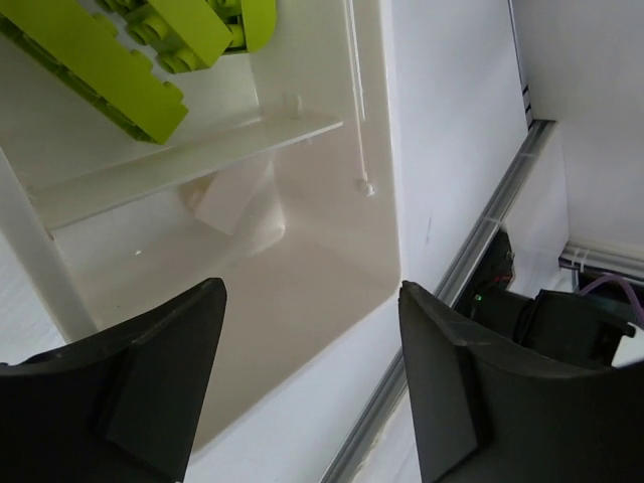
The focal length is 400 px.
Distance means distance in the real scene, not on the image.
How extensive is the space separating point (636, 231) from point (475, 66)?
45.2 cm

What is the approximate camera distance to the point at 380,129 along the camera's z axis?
17.8cm

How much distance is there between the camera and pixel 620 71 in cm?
45.0

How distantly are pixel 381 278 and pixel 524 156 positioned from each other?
42.0 cm

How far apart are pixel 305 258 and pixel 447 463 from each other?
0.514 feet

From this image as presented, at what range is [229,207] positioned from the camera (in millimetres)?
229

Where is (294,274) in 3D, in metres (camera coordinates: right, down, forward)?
(-0.016, 0.016, 0.224)

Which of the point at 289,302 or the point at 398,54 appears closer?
the point at 289,302

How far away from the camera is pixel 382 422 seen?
1.350 feet

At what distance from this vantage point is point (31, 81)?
152mm

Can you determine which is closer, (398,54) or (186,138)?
(186,138)

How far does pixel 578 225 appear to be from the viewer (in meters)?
0.69

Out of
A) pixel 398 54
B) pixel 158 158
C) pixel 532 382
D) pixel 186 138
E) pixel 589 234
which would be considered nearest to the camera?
pixel 532 382

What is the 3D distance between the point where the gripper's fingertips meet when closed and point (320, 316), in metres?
0.05

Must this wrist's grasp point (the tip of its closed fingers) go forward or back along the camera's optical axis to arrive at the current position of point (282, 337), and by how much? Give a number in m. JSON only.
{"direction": "forward", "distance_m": 0.034}

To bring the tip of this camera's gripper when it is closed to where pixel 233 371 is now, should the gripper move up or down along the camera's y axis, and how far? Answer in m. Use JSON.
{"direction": "down", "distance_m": 0.038}

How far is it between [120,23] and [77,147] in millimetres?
55

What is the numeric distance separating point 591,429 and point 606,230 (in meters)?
0.76

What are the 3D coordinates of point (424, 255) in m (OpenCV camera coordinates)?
(0.103, 0.010, 0.398)

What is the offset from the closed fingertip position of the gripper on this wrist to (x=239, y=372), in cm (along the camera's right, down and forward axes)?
(-2.9, 3.8, 1.9)

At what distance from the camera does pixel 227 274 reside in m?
0.23

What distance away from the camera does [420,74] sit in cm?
32.6

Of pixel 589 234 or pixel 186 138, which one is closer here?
pixel 186 138

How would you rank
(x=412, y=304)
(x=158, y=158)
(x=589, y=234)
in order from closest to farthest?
1. (x=412, y=304)
2. (x=158, y=158)
3. (x=589, y=234)

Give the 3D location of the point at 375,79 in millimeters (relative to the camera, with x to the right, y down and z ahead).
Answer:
(23, -70, 168)

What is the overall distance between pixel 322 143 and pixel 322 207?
0.04m

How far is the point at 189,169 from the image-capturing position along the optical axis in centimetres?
14.7
